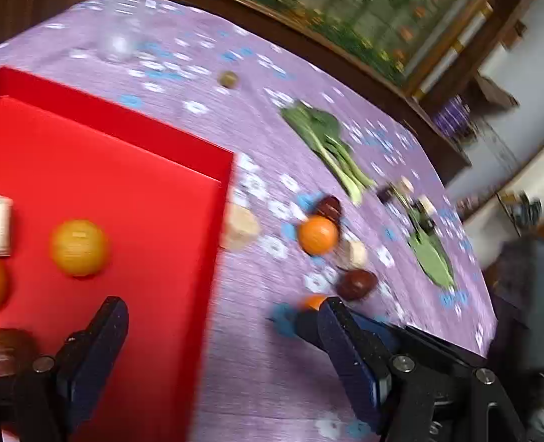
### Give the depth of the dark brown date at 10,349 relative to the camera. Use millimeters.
91

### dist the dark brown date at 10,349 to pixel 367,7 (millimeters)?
1590

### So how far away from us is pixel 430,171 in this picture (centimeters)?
68.3

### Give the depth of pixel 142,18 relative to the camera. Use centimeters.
27.3

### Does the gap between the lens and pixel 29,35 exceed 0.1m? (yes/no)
Yes.

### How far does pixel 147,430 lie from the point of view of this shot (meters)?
0.125

